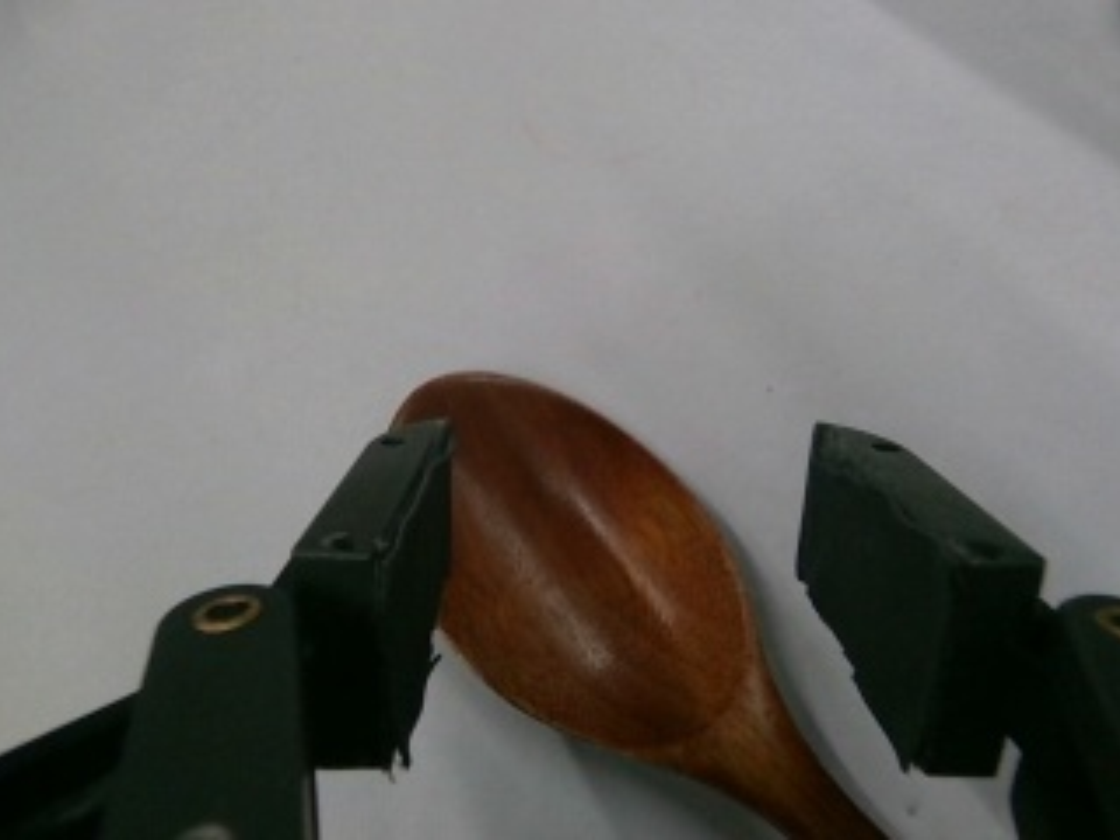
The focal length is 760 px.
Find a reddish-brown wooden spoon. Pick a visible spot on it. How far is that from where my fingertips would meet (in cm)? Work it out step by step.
Where the fingertips would meet: at (611, 479), depth ≈ 11.2 cm
Reddish-brown wooden spoon: at (600, 579), depth ≈ 9.6 cm
Ahead = object depth − fingertip depth = 9.6 − 11.2 = -1.6 cm
Right of the fingertips ≈ -0.3 cm
Down from the fingertips ≈ 1.2 cm
Straight-line distance = √(ahead² + right² + down²) = √((-1.6)² + (-0.3)² + 1.2²) = 2.0 cm
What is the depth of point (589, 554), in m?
0.098
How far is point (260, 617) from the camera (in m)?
0.064
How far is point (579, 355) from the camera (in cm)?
13.8
